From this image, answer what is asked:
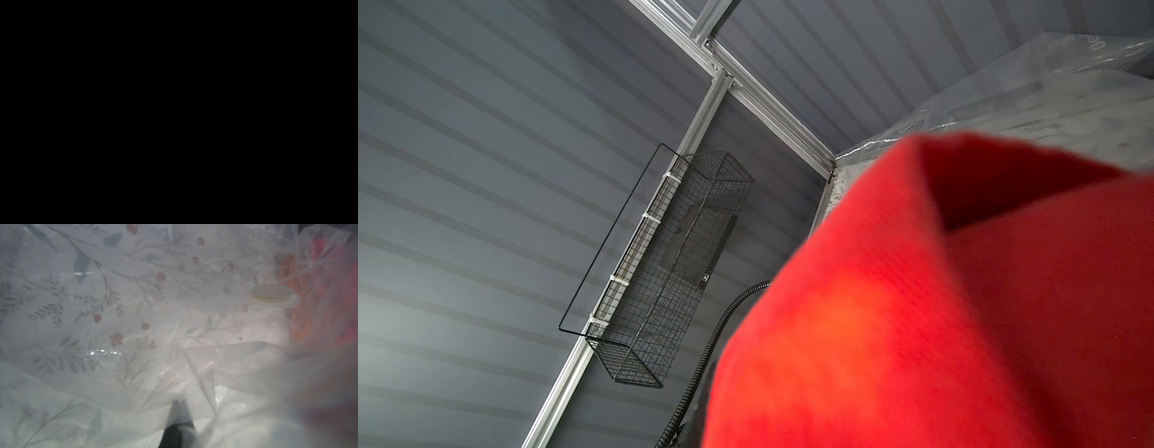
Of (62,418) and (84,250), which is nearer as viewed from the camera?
(62,418)

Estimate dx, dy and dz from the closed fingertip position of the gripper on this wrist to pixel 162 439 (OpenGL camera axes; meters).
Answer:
(-0.008, 0.002, 0.033)

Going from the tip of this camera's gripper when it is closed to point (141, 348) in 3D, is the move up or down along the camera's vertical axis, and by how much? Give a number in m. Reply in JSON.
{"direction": "up", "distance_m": 0.035}

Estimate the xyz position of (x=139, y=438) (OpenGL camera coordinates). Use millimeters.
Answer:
(-47, -118, -153)

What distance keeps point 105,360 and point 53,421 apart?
0.231 feet

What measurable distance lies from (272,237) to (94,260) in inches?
15.93

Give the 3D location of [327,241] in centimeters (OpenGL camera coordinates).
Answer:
(31.0, 18.4, -26.1)

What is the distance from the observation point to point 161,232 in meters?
0.198

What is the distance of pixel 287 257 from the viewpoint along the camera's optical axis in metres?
0.297

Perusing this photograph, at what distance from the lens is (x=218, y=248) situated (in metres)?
0.242

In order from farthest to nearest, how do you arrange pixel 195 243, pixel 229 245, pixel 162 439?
pixel 229 245
pixel 195 243
pixel 162 439

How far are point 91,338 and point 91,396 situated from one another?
62mm

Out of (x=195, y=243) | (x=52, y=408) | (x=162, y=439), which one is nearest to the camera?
(x=162, y=439)

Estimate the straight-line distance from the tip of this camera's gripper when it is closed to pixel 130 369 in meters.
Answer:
0.089

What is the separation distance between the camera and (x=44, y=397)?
0.127 meters

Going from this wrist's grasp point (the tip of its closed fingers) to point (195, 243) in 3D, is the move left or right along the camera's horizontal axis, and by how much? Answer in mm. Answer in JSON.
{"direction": "right", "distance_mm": 29}

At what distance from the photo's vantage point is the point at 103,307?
0.156 meters

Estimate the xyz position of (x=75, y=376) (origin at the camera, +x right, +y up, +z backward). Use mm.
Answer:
(-114, -42, -138)

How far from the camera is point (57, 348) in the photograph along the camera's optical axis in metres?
0.135

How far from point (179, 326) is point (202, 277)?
9.7 cm

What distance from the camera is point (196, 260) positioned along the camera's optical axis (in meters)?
0.218

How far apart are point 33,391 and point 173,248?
9.55 inches

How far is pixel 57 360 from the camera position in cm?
13.4

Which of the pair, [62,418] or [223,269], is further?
[223,269]

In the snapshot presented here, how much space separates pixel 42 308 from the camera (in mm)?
134

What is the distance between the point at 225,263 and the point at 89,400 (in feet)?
0.971

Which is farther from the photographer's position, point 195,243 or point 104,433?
point 195,243
